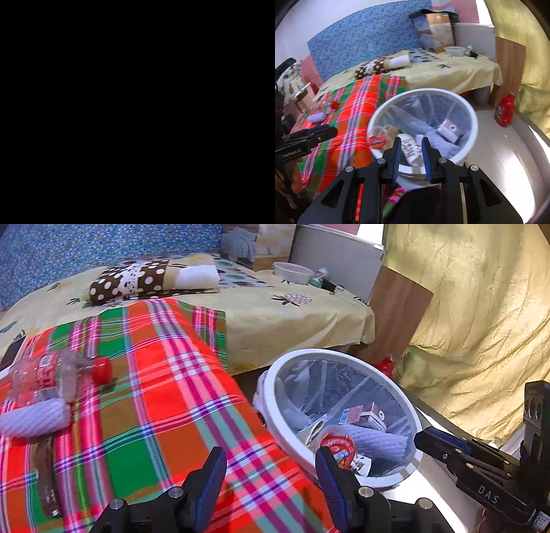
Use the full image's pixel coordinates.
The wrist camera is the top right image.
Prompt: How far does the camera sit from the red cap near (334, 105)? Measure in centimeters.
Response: 30.6

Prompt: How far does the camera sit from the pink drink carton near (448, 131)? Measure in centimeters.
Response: 22.0

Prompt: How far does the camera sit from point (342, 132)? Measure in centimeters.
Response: 23.5

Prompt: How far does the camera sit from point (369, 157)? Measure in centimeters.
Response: 18.5

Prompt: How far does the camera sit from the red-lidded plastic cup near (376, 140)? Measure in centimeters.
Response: 19.2

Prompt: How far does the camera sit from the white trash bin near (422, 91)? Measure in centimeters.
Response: 30.9

